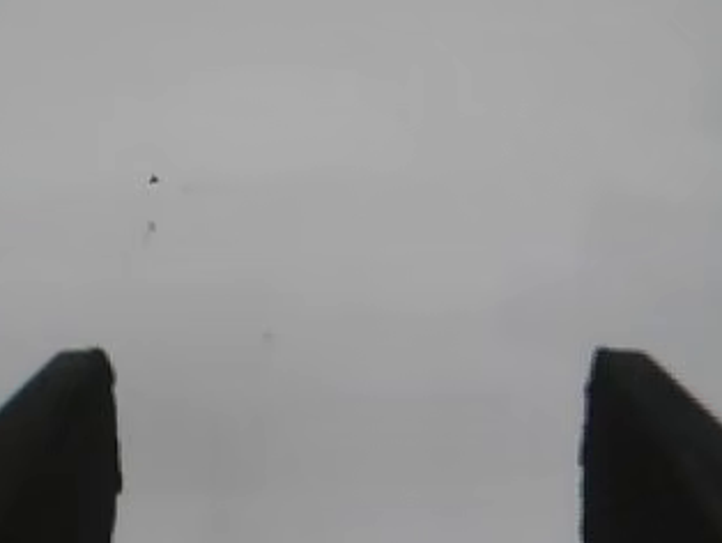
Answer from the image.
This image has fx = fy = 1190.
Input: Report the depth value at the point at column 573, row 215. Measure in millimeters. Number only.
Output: 400
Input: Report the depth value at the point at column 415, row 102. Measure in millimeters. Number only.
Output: 425
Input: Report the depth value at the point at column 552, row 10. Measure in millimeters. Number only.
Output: 445
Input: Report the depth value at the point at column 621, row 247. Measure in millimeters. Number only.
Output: 393
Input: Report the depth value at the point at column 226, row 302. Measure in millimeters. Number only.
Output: 387
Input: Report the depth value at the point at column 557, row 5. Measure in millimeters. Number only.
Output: 447
